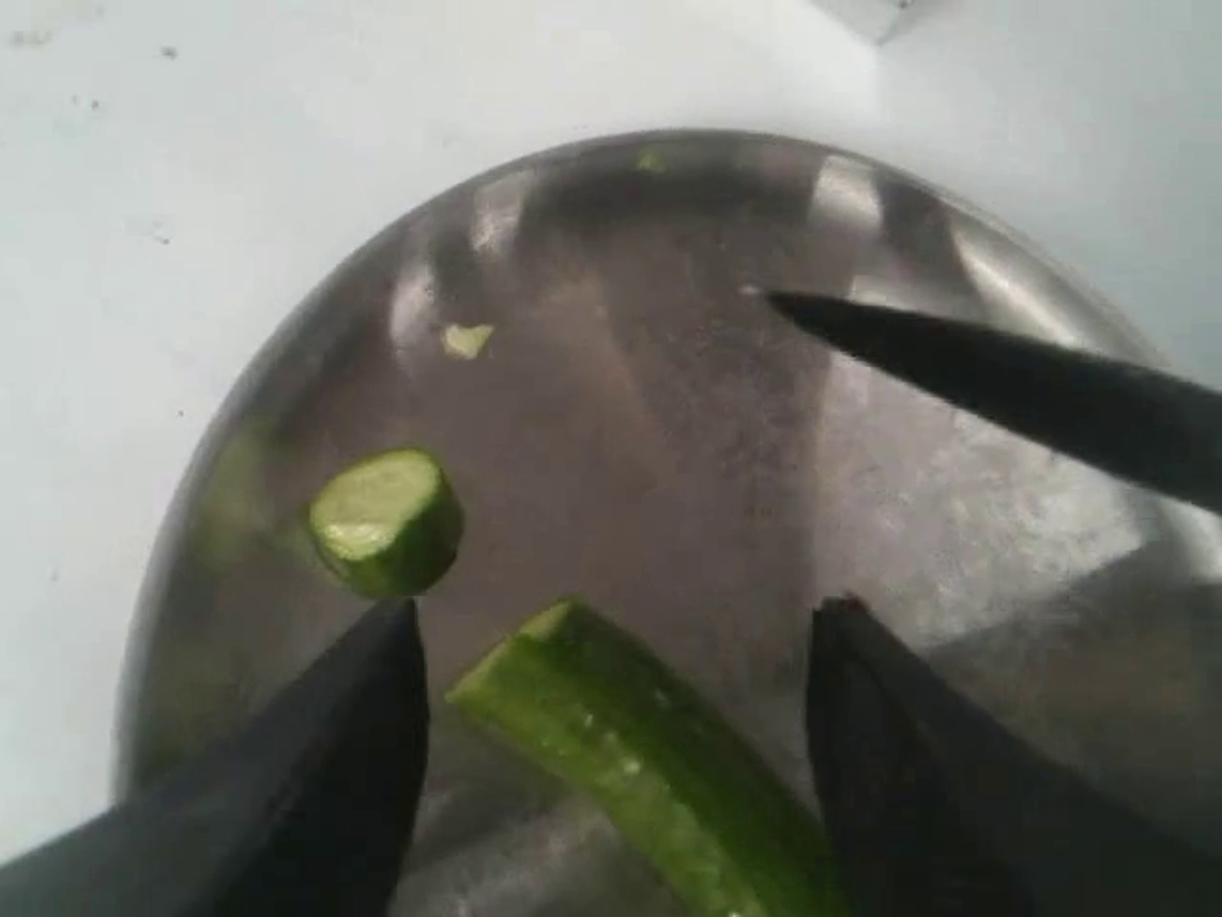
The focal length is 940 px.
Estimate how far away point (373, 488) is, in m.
0.176
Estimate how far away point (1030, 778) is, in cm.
7.7
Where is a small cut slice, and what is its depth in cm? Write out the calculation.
Location: (386, 522)
Edge pixels: (323, 560), (455, 494)
Apparent size = √((455 − 323)² + (560 − 494)²) = 148 px
Real size ≈ 2.7 cm
Distance from the camera = focal length × real size / apparent size = 940 × 2.7 / 148 = 17.1 cm
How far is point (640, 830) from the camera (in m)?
0.156
